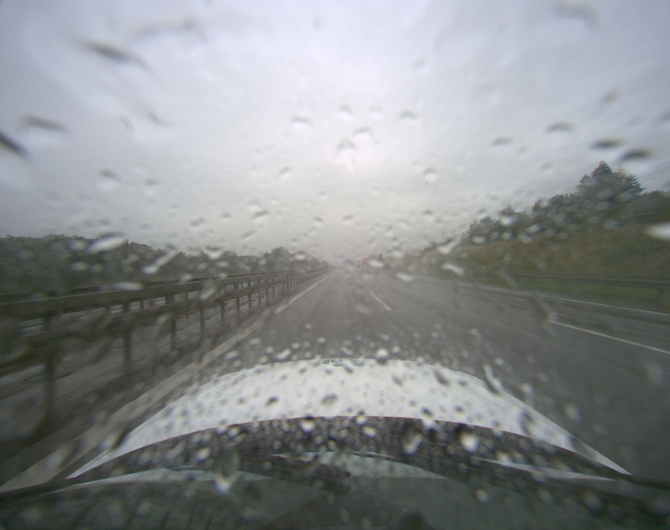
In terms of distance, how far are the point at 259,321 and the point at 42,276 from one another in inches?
1227

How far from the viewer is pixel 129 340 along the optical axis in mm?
5101

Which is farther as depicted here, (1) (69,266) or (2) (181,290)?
(1) (69,266)

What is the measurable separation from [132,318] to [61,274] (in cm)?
3180

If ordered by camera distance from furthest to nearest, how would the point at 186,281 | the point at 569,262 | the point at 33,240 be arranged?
the point at 33,240
the point at 569,262
the point at 186,281

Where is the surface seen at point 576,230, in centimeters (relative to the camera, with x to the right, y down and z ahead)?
(2024, -280, 2139)

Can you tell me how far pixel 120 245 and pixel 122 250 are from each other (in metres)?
0.85

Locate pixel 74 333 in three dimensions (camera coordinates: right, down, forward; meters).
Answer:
(-3.91, 1.02, 3.70)

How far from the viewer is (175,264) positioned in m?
43.7

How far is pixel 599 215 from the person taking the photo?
20174mm

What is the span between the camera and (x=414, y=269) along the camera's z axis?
3457cm

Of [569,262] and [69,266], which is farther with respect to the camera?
[69,266]

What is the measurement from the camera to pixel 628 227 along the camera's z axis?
59.8 ft

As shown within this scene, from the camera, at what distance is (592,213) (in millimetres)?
20229

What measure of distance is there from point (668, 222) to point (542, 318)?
1768cm

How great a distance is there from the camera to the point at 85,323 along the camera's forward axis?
3.86m

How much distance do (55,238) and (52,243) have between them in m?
0.76

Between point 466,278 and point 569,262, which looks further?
point 466,278

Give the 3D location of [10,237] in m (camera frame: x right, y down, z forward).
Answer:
(-30.45, -2.39, 23.17)

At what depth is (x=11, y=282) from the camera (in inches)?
861

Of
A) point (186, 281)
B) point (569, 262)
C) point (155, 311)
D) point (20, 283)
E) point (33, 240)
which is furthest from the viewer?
point (33, 240)

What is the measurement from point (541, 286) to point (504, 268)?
10.4 metres

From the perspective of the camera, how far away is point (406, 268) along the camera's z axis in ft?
115
